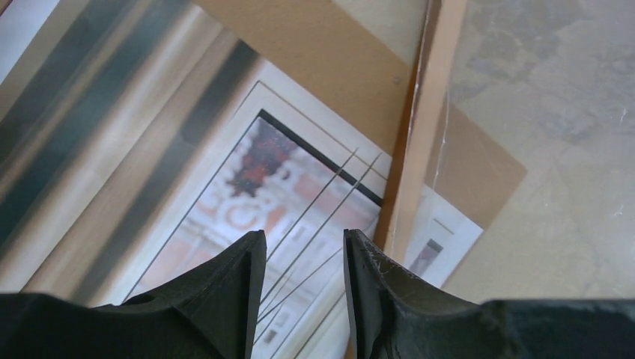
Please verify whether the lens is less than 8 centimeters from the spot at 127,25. no
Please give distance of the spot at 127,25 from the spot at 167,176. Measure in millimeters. 85 millimeters
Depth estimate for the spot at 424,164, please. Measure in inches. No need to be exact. 8 inches
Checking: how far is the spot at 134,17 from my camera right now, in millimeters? 175 millimeters
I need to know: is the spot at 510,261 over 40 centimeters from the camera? no
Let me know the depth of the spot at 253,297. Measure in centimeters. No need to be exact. 12 centimeters
